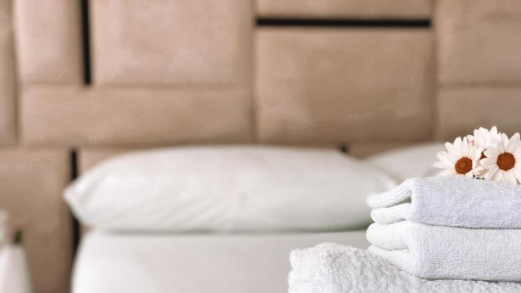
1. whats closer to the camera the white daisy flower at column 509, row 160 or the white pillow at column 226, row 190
The white daisy flower
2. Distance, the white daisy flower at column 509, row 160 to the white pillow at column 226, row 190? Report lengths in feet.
Approx. 2.5 feet
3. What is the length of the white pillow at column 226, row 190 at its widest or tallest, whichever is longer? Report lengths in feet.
Approx. 1.9 feet
